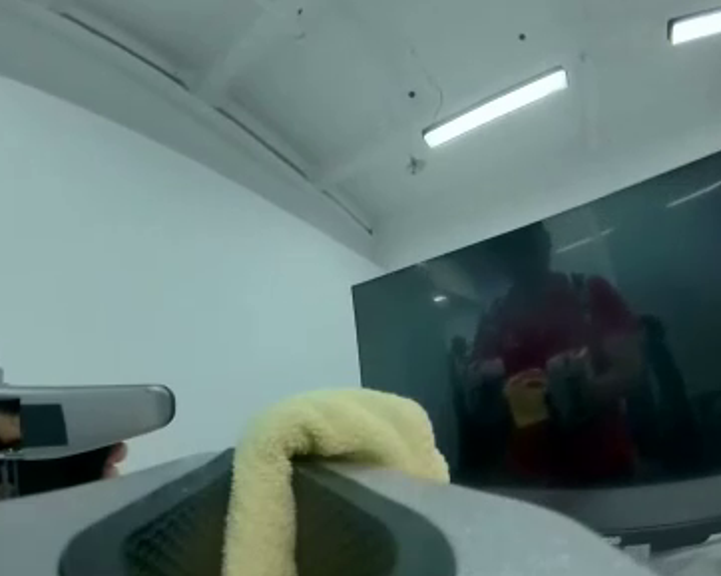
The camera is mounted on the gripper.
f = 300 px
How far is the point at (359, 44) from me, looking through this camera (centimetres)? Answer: 211 cm
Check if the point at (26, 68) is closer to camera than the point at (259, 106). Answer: yes
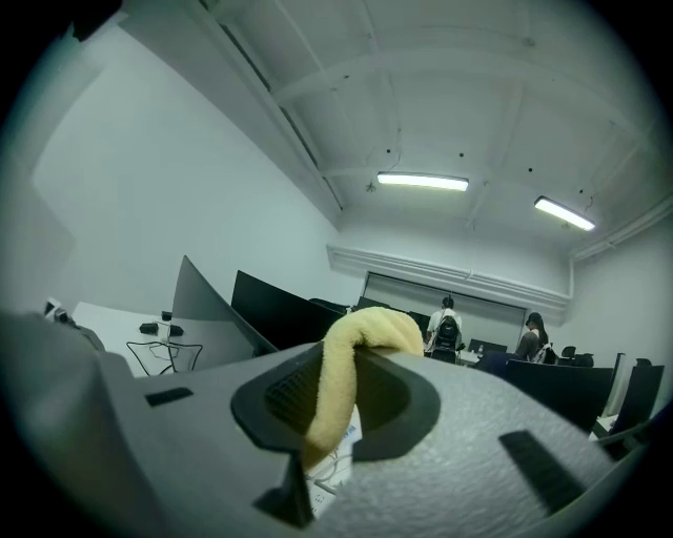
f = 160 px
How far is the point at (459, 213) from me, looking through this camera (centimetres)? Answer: 259 cm
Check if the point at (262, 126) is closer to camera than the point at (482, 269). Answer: yes
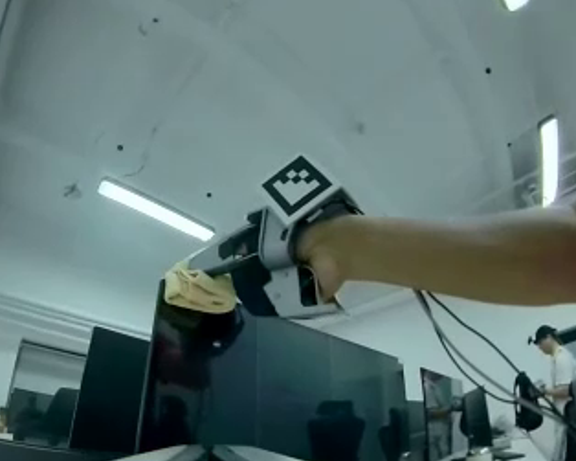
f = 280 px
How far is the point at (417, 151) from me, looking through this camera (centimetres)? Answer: 305 cm
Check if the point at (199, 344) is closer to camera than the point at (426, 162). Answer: yes
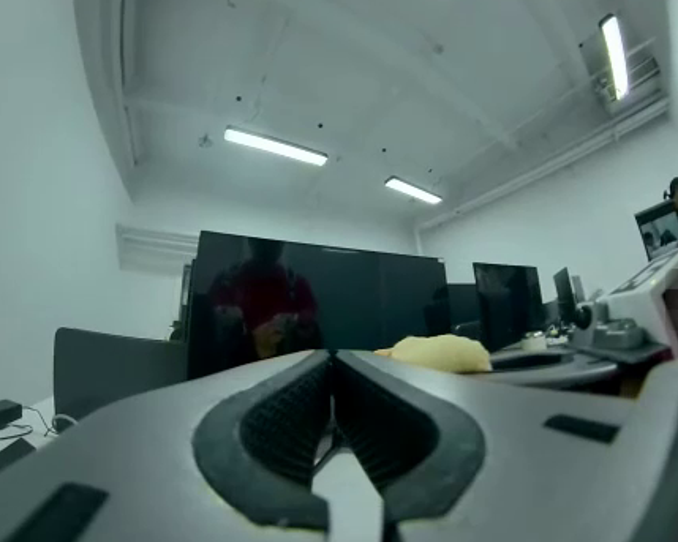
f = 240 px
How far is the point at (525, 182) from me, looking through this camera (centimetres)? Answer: 319 cm
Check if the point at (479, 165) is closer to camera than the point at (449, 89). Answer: no
